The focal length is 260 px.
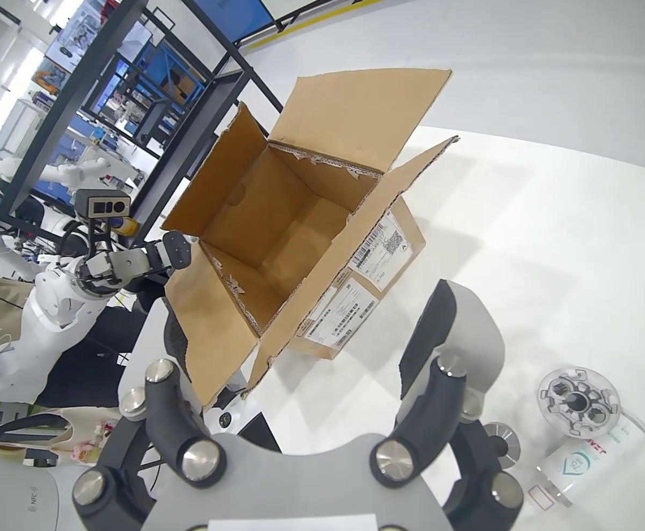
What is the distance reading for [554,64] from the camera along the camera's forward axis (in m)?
1.06

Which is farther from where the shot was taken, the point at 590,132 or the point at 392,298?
the point at 590,132

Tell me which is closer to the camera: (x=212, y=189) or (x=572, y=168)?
(x=572, y=168)

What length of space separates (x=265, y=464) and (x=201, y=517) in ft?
0.05

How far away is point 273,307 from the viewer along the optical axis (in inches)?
16.52

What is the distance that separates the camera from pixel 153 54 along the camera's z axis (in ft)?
9.24

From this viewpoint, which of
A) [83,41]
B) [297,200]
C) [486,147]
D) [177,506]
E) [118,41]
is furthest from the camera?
[83,41]

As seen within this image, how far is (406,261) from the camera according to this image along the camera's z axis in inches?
15.06

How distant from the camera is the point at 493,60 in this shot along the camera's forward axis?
49.25 inches

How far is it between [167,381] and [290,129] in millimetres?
449

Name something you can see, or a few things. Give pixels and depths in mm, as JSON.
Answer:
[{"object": "spool", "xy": [579, 404], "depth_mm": 202}]

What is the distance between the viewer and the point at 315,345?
0.36m

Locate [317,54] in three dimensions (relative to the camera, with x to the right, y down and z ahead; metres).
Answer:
(-0.048, -2.001, 2.396)

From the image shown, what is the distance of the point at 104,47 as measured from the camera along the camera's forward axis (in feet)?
2.00

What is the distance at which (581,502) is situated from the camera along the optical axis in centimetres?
20.9

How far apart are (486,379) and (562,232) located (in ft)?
1.08

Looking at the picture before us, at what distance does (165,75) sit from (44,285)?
3.82 meters

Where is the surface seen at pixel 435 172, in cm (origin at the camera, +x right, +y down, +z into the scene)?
(18.7, -15.1, 43.0)
